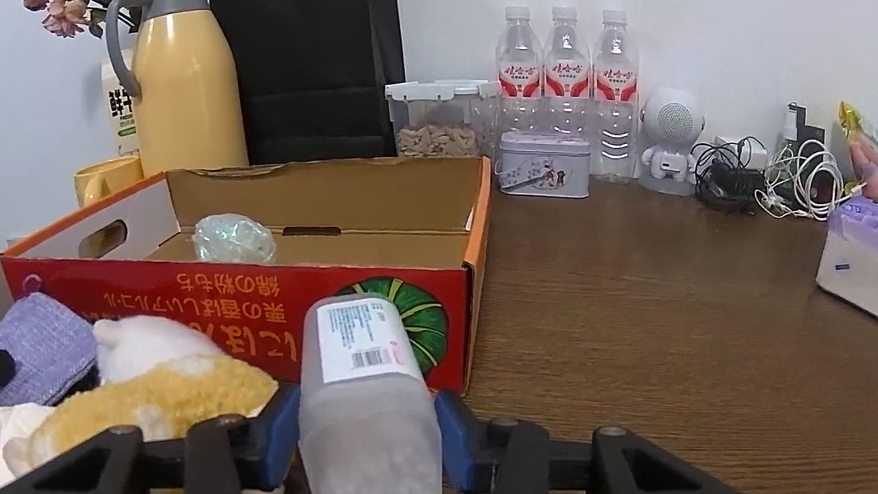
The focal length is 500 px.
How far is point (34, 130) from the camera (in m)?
0.981
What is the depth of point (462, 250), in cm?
39.9
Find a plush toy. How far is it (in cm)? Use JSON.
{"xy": [166, 376], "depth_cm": 16.7}
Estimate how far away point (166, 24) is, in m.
0.494
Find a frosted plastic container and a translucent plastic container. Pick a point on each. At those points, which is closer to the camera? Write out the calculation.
Frosted plastic container: at (368, 422), depth ≈ 11.1 cm
Translucent plastic container: at (450, 116), depth ≈ 53.5 cm
Depths: 11.1 < 53.5
Answer: frosted plastic container
